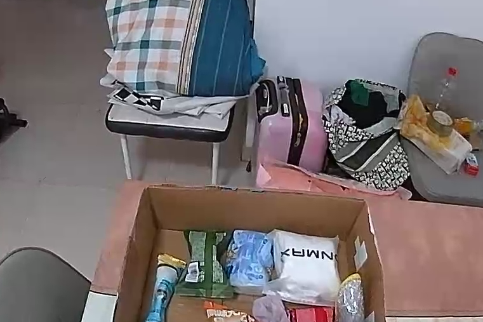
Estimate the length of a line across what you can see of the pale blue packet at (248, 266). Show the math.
Actual size ~ 9.6 cm
Edges: (246, 292), (252, 230)
Size in pixels = sqrt((252 - 246)**2 + (292 - 230)**2) = 62 px
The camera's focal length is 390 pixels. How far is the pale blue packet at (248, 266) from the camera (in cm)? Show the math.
Distance from the camera = focal length * actual size / size in pixels = 390 * 9.6 / 62 = 60.4 cm
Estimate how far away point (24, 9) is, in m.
2.983
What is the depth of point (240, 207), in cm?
58.6
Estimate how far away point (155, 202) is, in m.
0.596
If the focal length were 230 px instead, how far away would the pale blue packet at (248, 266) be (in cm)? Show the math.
Distance from the camera = focal length * actual size / size in pixels = 230 * 9.6 / 62 = 35.6 cm
